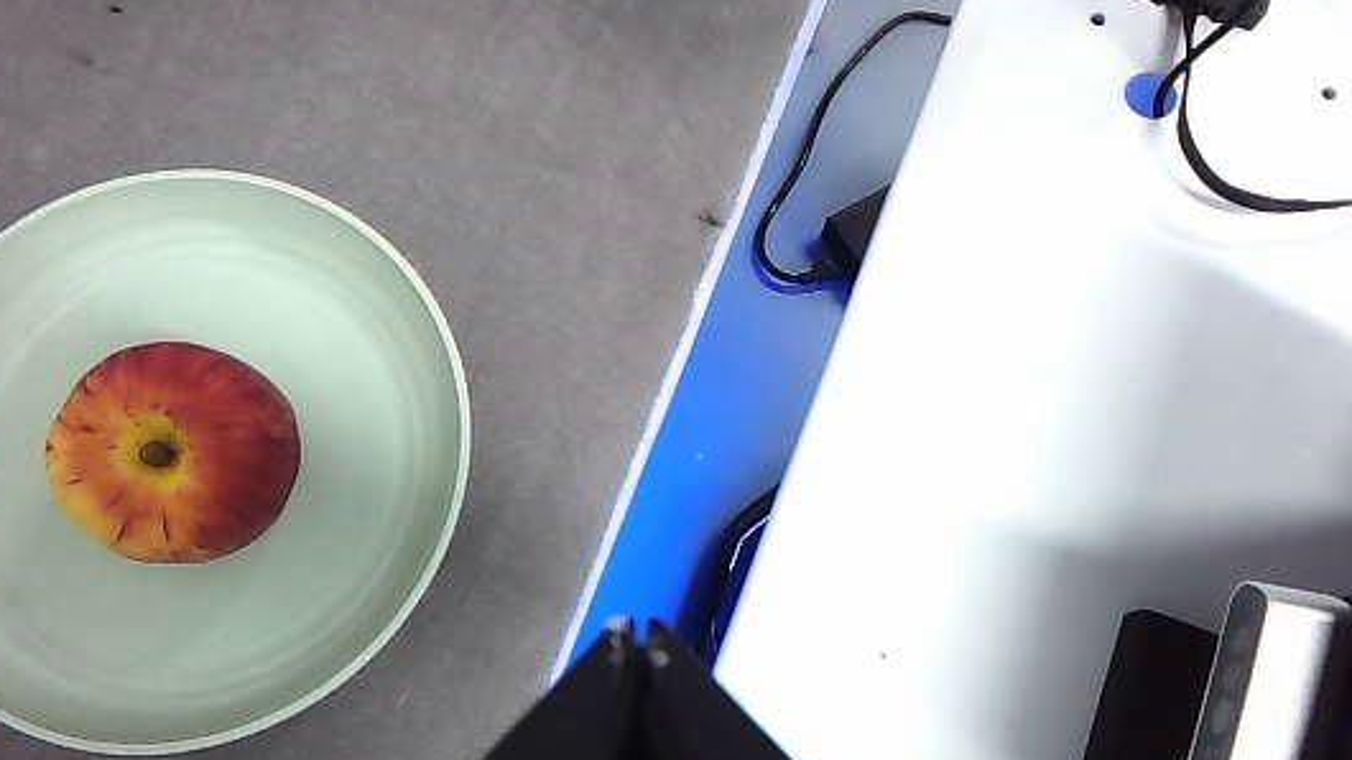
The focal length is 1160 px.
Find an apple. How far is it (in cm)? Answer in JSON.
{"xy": [172, 447], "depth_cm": 37.9}
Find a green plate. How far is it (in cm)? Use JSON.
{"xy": [98, 651], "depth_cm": 39.0}
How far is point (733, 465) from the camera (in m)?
1.181
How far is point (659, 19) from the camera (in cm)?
46.4
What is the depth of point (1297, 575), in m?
0.407
